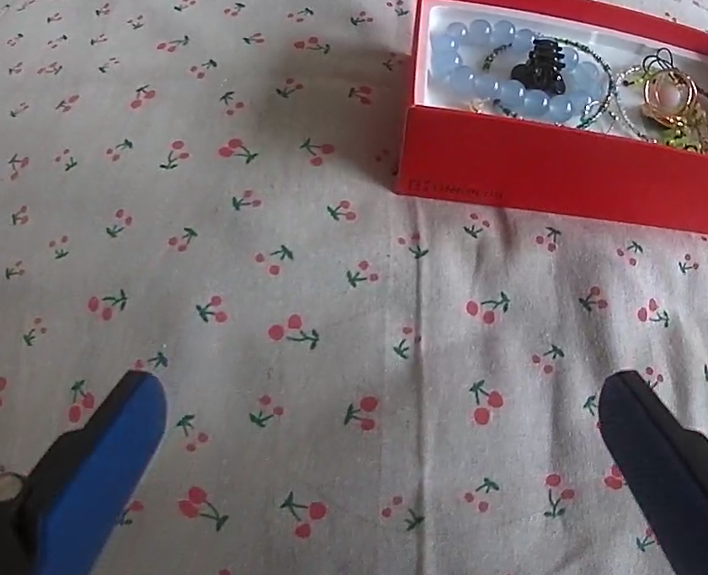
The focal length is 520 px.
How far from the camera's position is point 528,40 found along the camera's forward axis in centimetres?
20.7

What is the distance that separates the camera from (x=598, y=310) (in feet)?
0.658

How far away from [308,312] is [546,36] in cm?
16.8

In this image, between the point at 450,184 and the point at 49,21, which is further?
the point at 49,21

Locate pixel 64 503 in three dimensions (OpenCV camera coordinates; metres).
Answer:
(-0.045, 0.035, 0.067)

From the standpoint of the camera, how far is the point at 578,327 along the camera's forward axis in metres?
0.200

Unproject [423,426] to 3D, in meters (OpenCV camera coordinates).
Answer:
(0.024, 0.050, 0.181)

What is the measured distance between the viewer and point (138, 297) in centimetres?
19.6

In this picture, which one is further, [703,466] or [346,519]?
[346,519]

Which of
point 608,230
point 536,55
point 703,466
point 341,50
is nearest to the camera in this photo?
point 703,466

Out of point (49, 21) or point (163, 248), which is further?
point (49, 21)

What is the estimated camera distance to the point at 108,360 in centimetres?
18.8

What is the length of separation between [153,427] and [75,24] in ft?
0.925

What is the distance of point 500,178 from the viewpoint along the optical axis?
0.661ft

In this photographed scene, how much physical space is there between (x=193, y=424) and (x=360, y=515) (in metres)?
0.068

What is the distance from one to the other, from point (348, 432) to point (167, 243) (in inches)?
4.10

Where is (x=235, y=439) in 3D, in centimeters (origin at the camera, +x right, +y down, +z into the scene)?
(-4.3, 5.5, 17.9)

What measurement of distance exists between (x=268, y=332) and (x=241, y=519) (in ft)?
0.232

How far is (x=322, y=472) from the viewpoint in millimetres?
173

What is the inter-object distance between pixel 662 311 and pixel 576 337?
47 millimetres

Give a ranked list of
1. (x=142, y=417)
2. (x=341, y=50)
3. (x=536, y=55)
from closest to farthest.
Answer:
(x=142, y=417) → (x=536, y=55) → (x=341, y=50)

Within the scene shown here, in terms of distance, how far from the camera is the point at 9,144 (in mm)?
225

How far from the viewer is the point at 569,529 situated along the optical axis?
0.535 feet
